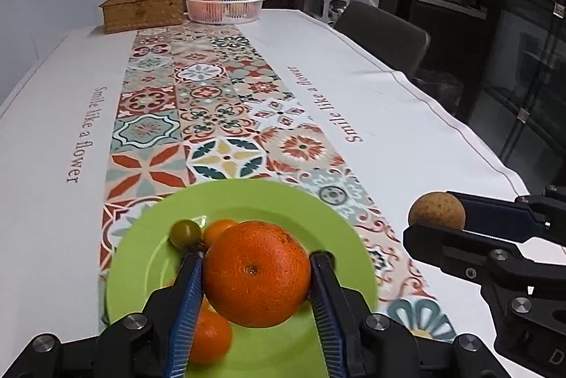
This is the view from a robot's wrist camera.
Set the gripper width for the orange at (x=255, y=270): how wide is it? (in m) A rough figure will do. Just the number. 0.04
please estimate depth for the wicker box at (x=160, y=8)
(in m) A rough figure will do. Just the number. 0.83
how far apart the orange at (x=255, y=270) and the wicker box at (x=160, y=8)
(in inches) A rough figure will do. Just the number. 38
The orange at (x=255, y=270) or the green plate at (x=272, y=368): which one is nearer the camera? orange
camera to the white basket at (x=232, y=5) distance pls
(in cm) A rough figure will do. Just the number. 87
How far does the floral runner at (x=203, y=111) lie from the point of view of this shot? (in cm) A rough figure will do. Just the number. 47
